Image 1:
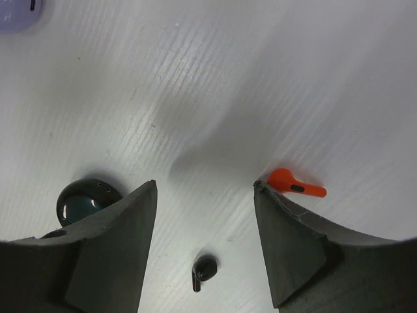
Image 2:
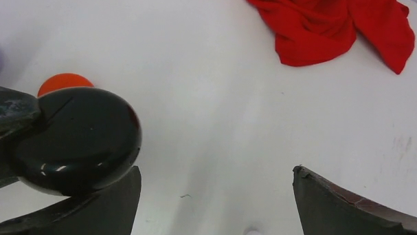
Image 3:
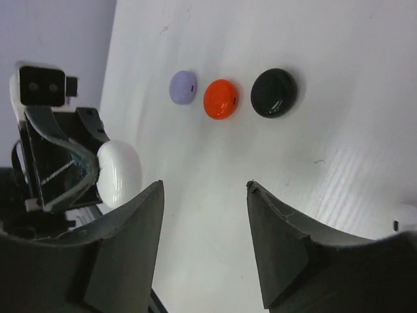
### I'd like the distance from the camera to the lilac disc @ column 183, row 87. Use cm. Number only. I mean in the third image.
35.7

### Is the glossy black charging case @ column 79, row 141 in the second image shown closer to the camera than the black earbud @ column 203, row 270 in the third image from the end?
Yes.

